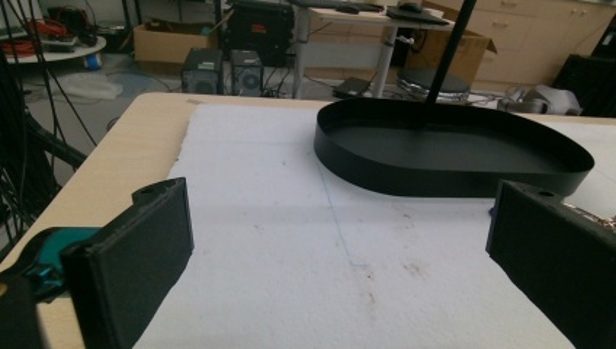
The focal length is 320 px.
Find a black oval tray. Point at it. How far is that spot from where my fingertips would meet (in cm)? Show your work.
Where the fingertips would meet: at (335, 195), depth ≈ 11.4 cm
Black oval tray: at (451, 149), depth ≈ 37.0 cm
Ahead = object depth - fingertip depth = 37.0 - 11.4 = 25.6 cm
Right of the fingertips ≈ 15.8 cm
Down from the fingertips ≈ -3.7 cm
Total distance = √(ahead² + right² + down²) = √(25.6² + 15.8² + (-3.7)²) = 30.3 cm
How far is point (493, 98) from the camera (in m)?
2.719
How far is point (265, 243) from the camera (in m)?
0.218
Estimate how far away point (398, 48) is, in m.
2.714
